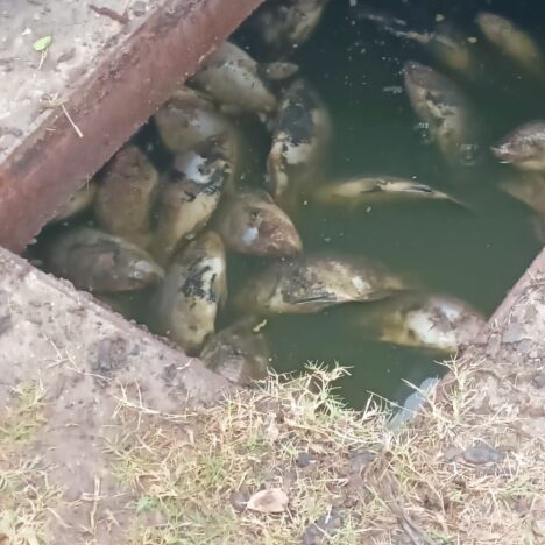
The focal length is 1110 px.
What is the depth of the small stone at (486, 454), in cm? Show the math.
Endpoints: (463, 455), (504, 455)
True size ≈ 10.3 cm
Apparent size = 504 - 463 = 41 px
Depth = focal length × true size / apparent size = 1110 × 10.3 / 41 = 278.9 cm
